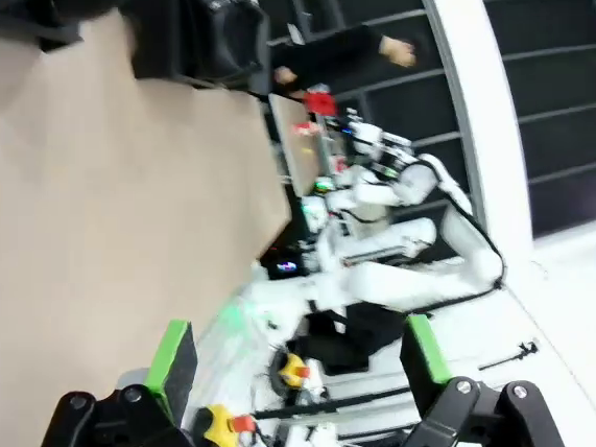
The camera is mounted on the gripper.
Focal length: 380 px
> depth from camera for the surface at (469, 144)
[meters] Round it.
4.1 m, roughly.
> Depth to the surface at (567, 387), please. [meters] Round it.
I'd estimate 2.2 m.
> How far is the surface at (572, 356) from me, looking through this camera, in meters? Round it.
The depth is 2.5 m.
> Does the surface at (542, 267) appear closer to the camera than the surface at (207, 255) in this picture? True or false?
false
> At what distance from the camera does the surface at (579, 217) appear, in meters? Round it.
Close to 3.9 m.
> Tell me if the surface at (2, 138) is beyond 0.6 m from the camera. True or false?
false
